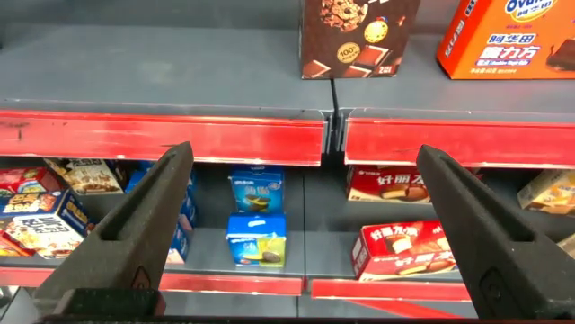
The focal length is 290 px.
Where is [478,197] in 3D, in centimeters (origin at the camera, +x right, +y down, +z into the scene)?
(6.2, 1.2, 9.4)

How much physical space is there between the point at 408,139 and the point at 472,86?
0.088m

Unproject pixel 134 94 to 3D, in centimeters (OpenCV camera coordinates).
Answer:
(-13.5, -5.9, 26.0)

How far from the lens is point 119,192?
67.9 centimetres

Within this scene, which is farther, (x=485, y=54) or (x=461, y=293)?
(x=461, y=293)

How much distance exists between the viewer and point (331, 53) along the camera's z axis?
0.847 ft

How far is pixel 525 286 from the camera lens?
68mm

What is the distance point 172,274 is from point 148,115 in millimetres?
433

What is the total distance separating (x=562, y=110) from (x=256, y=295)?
1.952 feet

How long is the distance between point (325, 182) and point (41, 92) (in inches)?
21.87

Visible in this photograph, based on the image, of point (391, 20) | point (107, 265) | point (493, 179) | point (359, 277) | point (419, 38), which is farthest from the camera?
point (493, 179)

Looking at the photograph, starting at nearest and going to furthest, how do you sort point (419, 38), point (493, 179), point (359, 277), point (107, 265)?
1. point (107, 265)
2. point (419, 38)
3. point (359, 277)
4. point (493, 179)

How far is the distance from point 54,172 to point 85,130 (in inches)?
20.75

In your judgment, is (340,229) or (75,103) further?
(340,229)

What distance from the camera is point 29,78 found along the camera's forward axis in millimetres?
274

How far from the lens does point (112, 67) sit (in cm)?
29.1

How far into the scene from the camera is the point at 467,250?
9.1cm

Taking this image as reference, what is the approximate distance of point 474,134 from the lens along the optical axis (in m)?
0.245

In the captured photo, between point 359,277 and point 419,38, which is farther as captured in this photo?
point 359,277

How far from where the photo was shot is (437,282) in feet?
1.848

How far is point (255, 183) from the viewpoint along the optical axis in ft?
1.855

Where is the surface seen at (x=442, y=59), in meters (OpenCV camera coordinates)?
(0.152, -0.098, 0.283)

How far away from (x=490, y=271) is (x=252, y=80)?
24.0 centimetres
